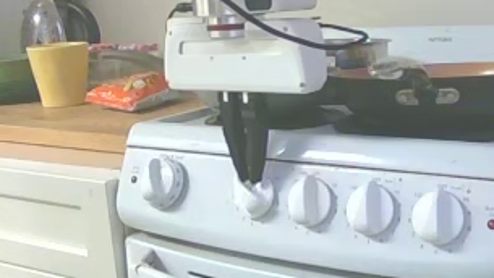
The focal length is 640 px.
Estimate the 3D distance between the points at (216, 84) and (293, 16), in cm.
12.4
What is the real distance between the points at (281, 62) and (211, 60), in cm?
9.3
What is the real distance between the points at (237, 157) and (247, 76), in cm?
9.3
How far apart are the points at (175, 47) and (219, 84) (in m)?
0.073
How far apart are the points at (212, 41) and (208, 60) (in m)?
0.022
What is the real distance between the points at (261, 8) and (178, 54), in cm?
14.2
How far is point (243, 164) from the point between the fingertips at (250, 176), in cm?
2.1
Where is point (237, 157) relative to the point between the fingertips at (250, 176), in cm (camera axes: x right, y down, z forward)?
-1.3, -2.2, -0.8
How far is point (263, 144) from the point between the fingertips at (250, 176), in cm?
3.9
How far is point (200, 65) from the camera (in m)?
0.686
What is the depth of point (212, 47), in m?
0.675
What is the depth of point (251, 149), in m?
0.669
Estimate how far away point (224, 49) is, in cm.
66.7
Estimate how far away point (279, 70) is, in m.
0.625
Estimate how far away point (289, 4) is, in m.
0.605
